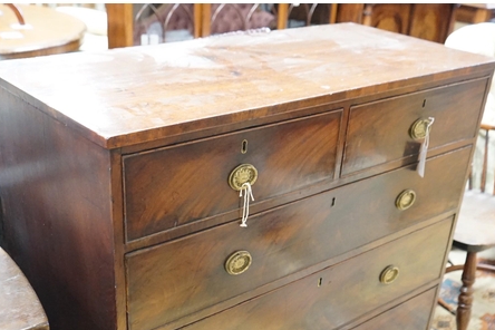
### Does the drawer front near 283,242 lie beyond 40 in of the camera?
Yes.

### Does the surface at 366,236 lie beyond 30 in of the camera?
Yes.

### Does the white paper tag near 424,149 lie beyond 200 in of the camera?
No.

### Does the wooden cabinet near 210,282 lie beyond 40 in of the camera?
Yes.

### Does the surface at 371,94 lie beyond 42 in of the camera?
Yes.

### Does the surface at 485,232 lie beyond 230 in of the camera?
No.

